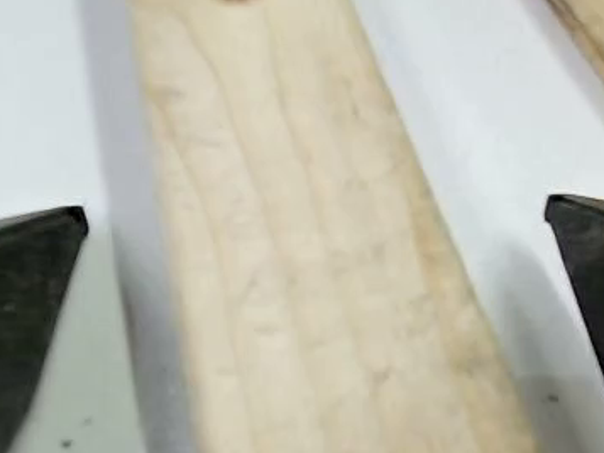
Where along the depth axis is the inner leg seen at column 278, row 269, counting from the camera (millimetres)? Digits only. 81
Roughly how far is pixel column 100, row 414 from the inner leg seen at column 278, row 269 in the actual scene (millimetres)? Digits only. 41
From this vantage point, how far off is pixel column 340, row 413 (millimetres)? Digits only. 69
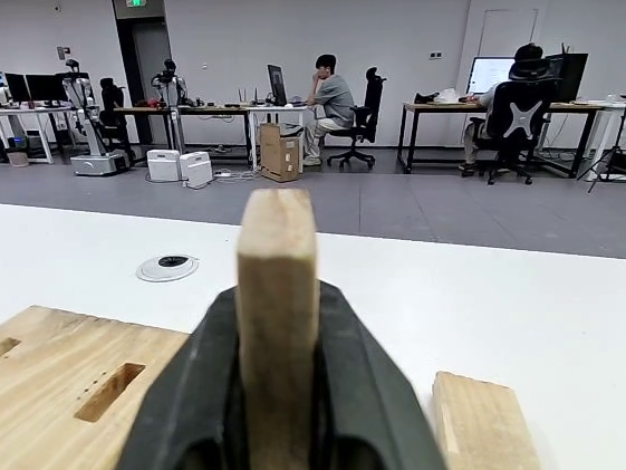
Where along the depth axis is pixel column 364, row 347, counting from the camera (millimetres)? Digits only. 62
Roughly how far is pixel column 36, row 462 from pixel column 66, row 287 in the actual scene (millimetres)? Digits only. 196
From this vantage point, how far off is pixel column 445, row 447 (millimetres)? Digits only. 124
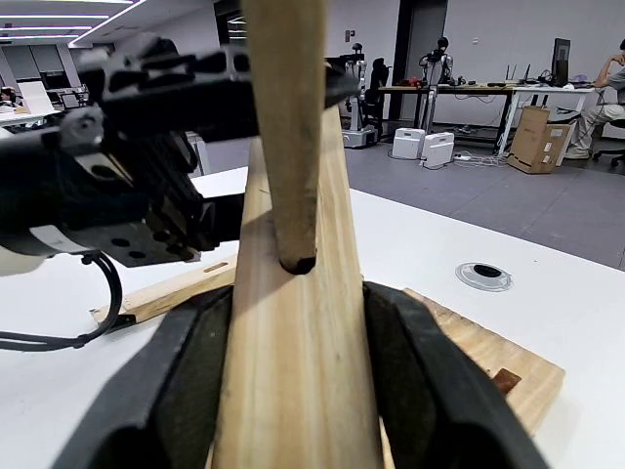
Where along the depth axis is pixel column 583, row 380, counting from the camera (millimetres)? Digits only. 228
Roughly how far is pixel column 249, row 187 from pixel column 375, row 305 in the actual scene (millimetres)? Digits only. 70
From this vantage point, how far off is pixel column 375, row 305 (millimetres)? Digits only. 82
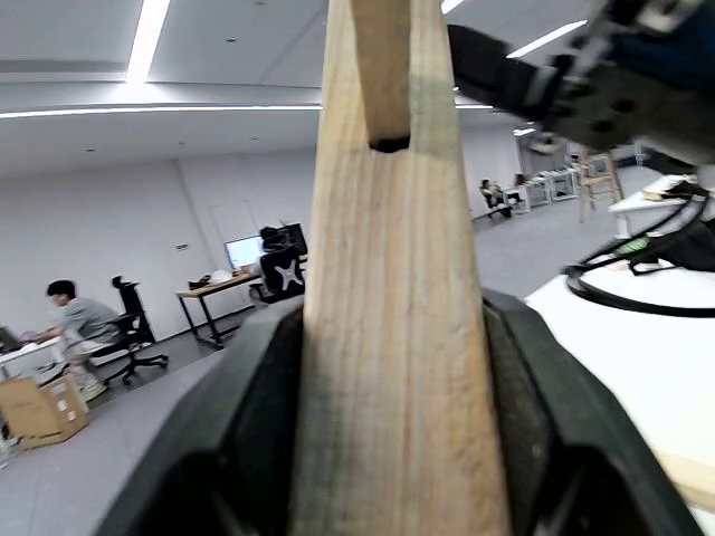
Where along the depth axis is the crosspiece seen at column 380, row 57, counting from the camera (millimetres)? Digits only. 83
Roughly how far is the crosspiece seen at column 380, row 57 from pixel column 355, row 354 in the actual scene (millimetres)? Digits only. 72
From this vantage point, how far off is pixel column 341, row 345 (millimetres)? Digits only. 74
